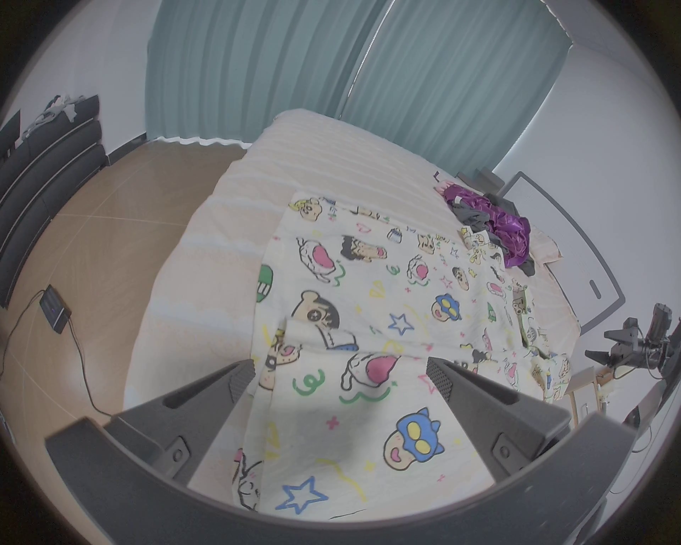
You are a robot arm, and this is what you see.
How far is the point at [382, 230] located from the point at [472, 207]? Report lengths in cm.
45.1
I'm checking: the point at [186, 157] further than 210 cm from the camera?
no
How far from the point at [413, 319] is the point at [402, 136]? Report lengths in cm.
166.1
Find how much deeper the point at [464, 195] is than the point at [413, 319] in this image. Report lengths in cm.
34.0
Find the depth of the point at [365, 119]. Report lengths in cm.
114.3
